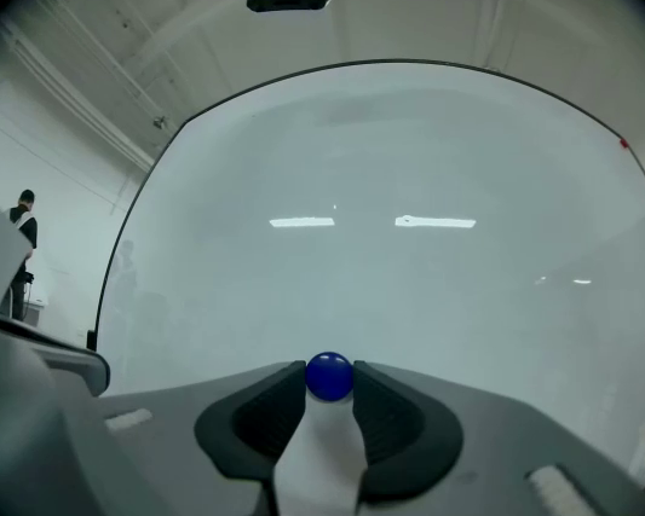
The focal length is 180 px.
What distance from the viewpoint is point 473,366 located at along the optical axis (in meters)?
0.08

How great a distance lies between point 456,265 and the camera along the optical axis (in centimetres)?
10.0

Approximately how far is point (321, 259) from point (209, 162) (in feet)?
0.75

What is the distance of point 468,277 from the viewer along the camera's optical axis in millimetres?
95

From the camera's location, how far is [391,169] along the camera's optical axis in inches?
5.36

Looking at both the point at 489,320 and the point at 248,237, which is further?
the point at 248,237

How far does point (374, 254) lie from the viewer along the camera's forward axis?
117mm

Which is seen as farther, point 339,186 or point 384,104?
point 384,104

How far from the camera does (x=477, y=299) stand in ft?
0.29

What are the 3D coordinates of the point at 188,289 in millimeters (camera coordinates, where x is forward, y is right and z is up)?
(152, -129, -28)

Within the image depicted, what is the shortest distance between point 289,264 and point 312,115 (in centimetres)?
18.9

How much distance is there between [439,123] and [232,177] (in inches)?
8.95

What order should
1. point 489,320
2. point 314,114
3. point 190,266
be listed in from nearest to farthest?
point 489,320, point 190,266, point 314,114

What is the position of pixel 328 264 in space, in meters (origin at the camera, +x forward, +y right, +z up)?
(0.123, 0.004, -0.004)

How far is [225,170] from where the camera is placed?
199mm

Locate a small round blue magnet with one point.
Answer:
[329, 375]

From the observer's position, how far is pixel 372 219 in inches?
4.95

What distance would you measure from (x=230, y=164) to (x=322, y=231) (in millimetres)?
162
